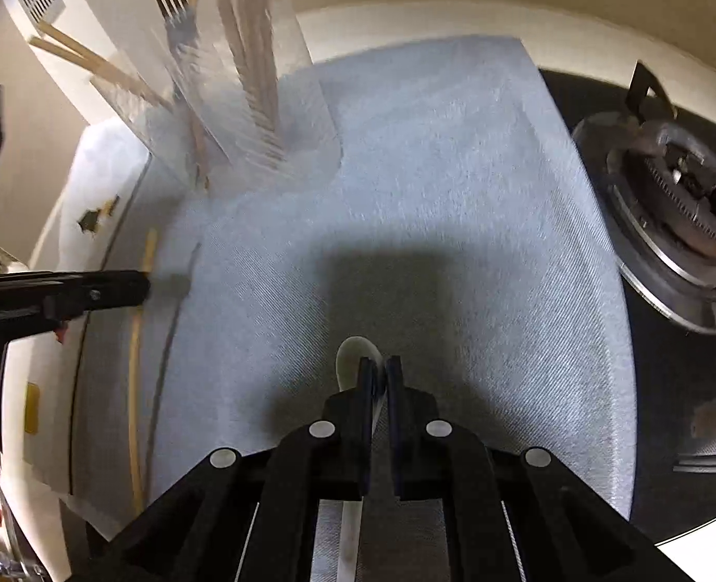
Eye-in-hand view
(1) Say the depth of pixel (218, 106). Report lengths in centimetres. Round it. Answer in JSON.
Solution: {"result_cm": 16}
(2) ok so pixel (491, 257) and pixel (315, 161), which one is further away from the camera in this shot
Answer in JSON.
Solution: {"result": "pixel (315, 161)"}
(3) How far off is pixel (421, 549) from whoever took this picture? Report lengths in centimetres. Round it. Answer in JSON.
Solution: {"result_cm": 11}
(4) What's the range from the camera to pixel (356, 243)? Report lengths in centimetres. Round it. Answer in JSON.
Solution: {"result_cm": 19}
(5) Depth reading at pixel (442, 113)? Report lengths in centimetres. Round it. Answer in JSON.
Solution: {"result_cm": 20}
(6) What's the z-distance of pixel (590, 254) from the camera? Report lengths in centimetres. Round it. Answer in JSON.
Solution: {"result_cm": 12}
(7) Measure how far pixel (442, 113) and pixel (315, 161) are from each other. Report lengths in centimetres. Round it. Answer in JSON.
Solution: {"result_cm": 10}
